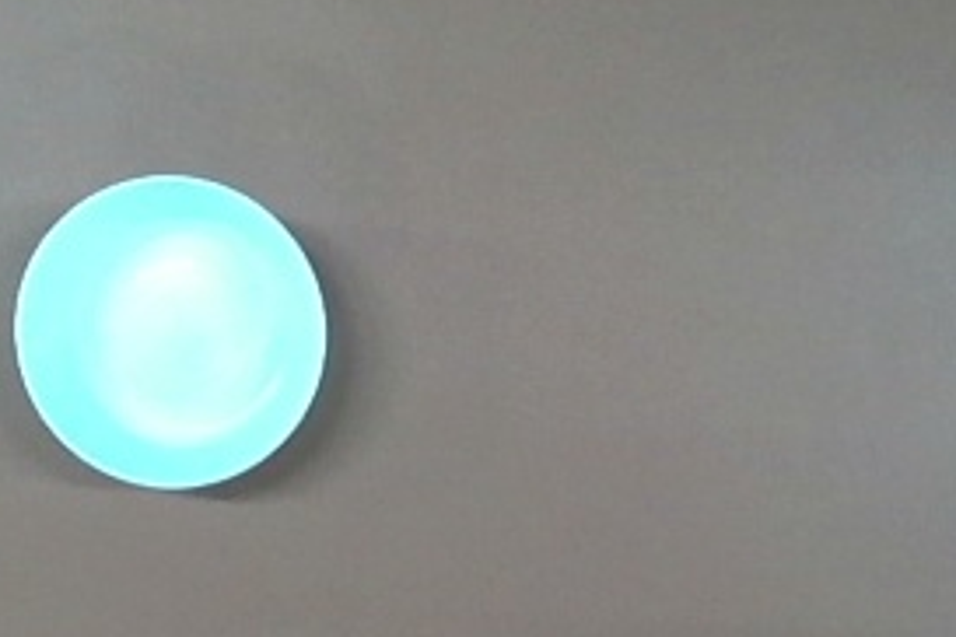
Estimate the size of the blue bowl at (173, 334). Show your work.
Real size ~ 12.6 cm
Edge pixels: (171, 176), (171, 491)
Size in the image = 491 - 176 = 315 px
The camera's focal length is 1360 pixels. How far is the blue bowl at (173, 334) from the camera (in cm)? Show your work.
Distance = focal length * real size / size in the image = 1360 * 12.6 / 315 = 54.4 cm
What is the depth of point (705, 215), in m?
0.56
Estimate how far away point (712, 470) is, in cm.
57.5
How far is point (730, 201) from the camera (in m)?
0.56
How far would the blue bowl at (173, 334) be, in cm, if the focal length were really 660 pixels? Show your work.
Distance = focal length * real size / size in the image = 660 * 12.6 / 315 = 26.4 cm
